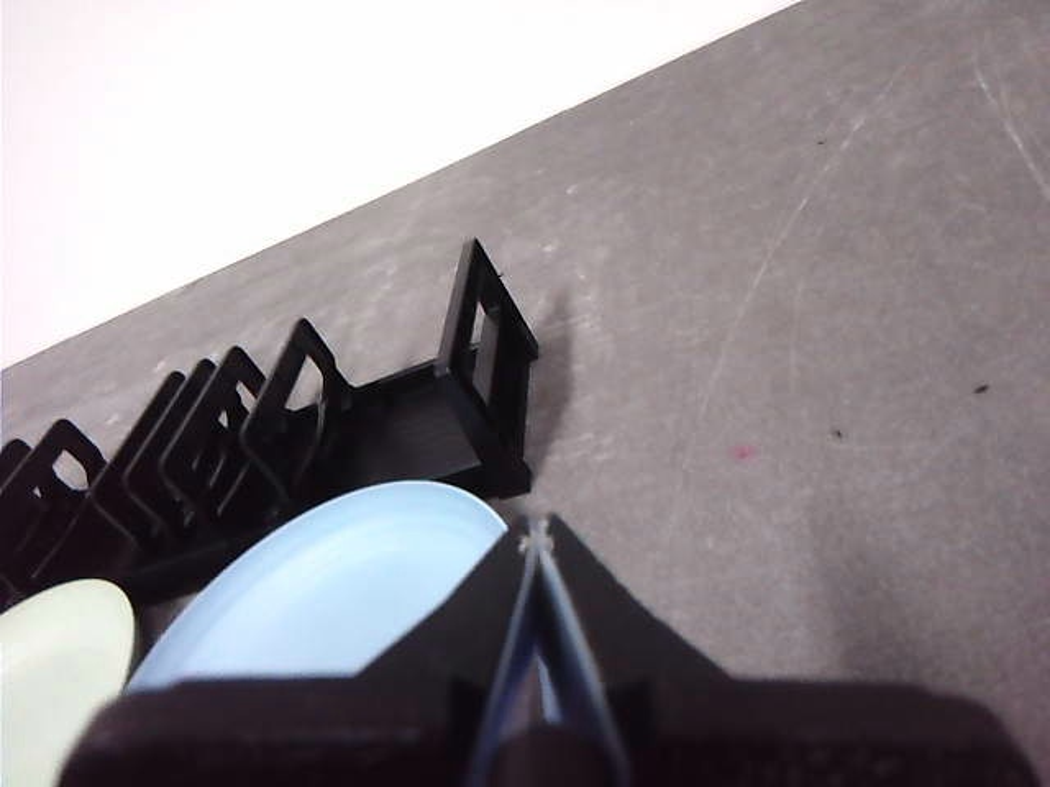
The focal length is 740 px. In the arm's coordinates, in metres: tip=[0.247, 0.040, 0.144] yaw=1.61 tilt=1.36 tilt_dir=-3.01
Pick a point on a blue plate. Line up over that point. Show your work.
Blue plate: at (337, 582)
Going straight down, the gripper lands: below the picture
Error right in the picture ≈ -0.145 m
Error up in the picture ≈ 0.130 m
Picture right, in the arm's axes = (cos(yaw), sin(yaw)) = (cos(1.61), sin(1.61)) = (-0.039, 0.999)
Picture up, in the arm's axes = (-sin(yaw), cos(yaw)) = (-0.999, -0.039)
Move = error right × picture right + error up × picture up = -0.145 × (-0.039, 0.999) + 0.130 × (-0.999, -0.039) = (-0.124, -0.150) m
New position = tip + move = (0.247, 0.040) + (-0.124, -0.150) = (0.123, -0.110) m
Length of the move = √((-0.124)² + (-0.150)²) = 0.195 m
Already lined up (within 0.02 m)? 0.195 ≥ 0.02, so no
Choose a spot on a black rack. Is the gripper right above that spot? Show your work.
Black rack: at (217, 463)
Going straight down, the gripper lands: below the picture
Error right in the picture ≈ -0.225 m
Error up in the picture ≈ 0.217 m
Picture right, in the arm's axes = (cos(yaw), sin(yaw)) = (cos(1.61), sin(1.61)) = (-0.039, 0.999)
Picture up, in the arm's axes = (-sin(yaw), cos(yaw)) = (-0.999, -0.039)
Move = error right × picture right + error up × picture up = -0.225 × (-0.039, 0.999) + 0.217 × (-0.999, -0.039) = (-0.208, -0.233) m
New position = tip + move = (0.247, 0.040) + (-0.208, -0.233) = (0.039, -0.193) m
Length of the move = √((-0.208)² + (-0.233)²) = 0.312 m
Lined up (within 0.02 m)? 0.312 ≥ 0.02, so no
